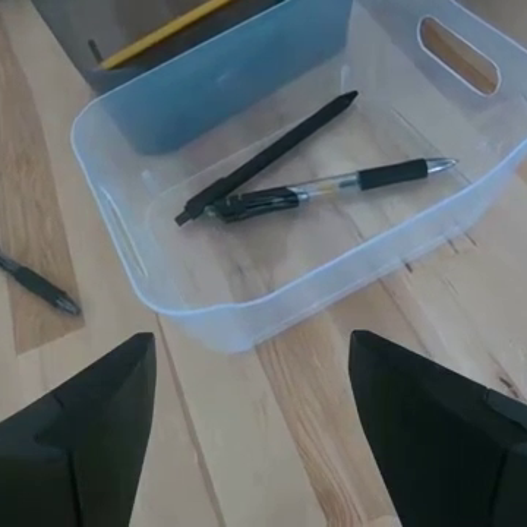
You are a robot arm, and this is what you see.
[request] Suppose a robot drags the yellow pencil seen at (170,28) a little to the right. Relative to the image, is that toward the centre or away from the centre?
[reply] Toward the centre
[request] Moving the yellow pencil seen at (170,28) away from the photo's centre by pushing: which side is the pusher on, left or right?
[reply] Right
